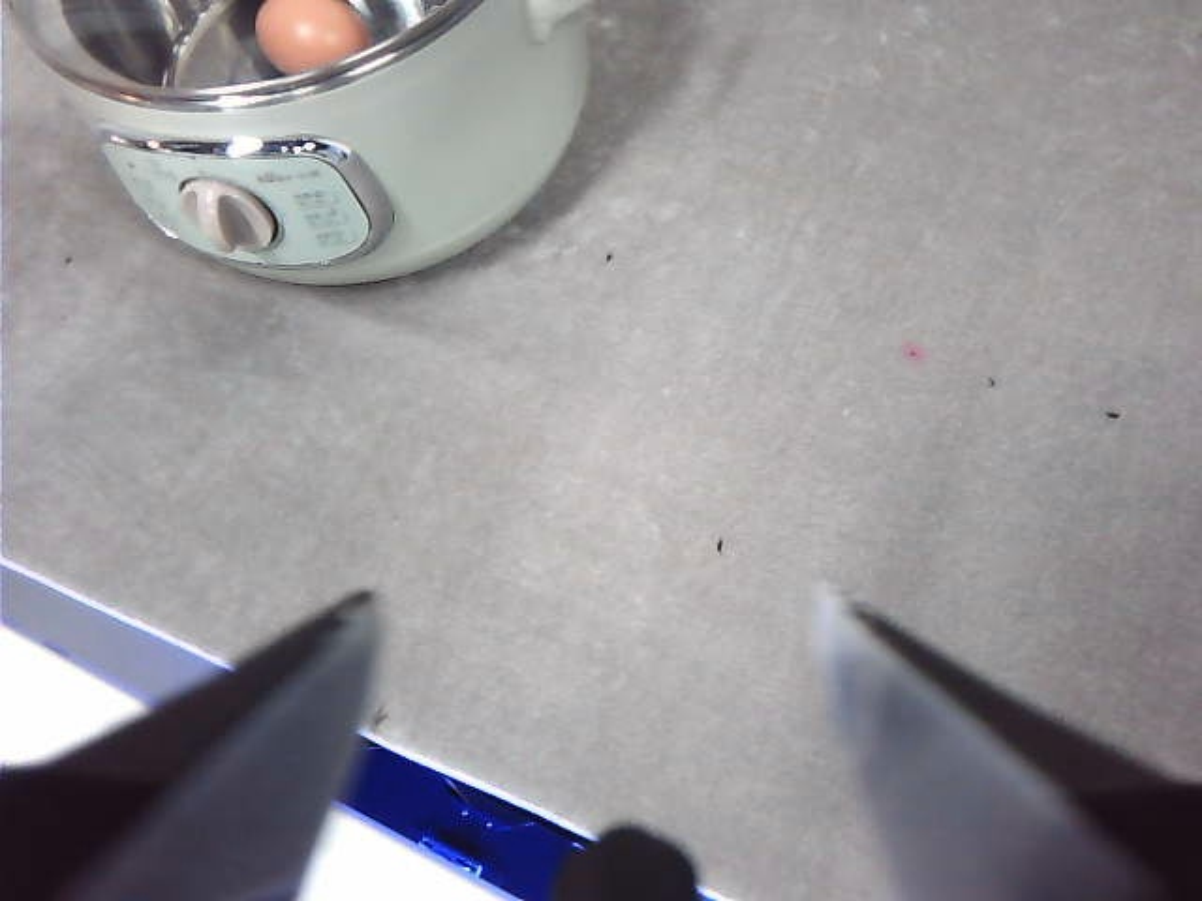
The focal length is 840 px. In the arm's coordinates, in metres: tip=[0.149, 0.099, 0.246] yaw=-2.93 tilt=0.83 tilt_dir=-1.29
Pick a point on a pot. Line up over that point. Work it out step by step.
Pot: pixel (340, 169)
Going straight down, the gripper lands at: (657, 785)
Offset right in the picture ≈ -0.124 m
Offset up in the picture ≈ 0.224 m
Picture right, in the arm's axes = (cos(yaw), sin(yaw)) = (cos(-2.93), sin(-2.93)) = (-0.978, -0.210)
Picture up, in the arm's axes = (-sin(yaw), cos(yaw)) = (0.210, -0.978)
Move = offset right · picture right + offset up · picture up = -0.124 · (-0.978, -0.210) + 0.224 · (0.210, -0.978) = (0.168, -0.193) m
Goal = tip + move = (0.149, 0.099) + (0.168, -0.193) = (0.317, -0.094) m
Distance to move = √(0.168² + (-0.193)²) = 0.256 m
Lined up already (within 0.02 m)? 0.256 ≥ 0.02, so no
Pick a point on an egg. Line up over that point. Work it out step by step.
Egg: pixel (310, 30)
Going straight down, the gripper lands at: (657, 785)
Offset right in the picture ≈ -0.164 m
Offset up in the picture ≈ 0.337 m
Picture right, in the arm's axes = (cos(yaw), sin(yaw)) = (cos(-2.93), sin(-2.93)) = (-0.978, -0.210)
Picture up, in the arm's axes = (-sin(yaw), cos(yaw)) = (0.210, -0.978)
Move = offset right · picture right + offset up · picture up = -0.164 · (-0.978, -0.210) + 0.337 · (0.210, -0.978) = (0.231, -0.295) m
Goal = tip + move = (0.149, 0.099) + (0.231, -0.295) = (0.380, -0.196) m
Distance to move = √(0.231² + (-0.295)²) = 0.375 m
Lined up already (within 0.02 m)? 0.375 ≥ 0.02, so no
